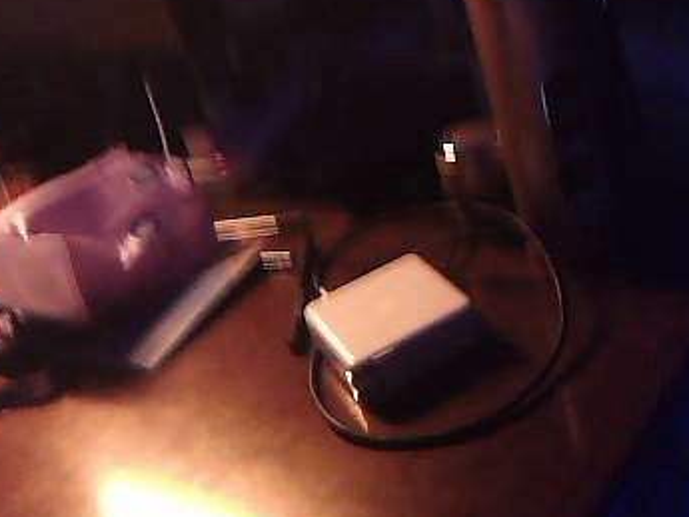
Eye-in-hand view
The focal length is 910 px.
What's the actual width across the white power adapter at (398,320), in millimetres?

roughly 83mm

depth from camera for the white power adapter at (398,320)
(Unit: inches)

roughly 19.8in

